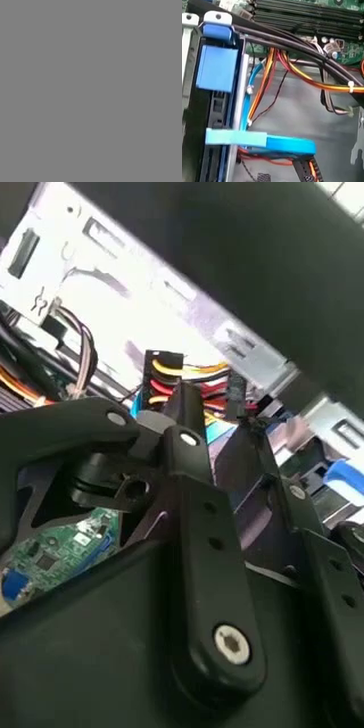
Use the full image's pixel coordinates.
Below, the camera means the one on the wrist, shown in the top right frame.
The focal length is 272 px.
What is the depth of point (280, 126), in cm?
32.1
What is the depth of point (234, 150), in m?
0.171
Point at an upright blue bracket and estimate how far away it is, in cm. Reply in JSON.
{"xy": [217, 48], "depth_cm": 16.7}
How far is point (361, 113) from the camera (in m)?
0.271
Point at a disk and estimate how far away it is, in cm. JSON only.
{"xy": [215, 68], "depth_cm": 16.5}
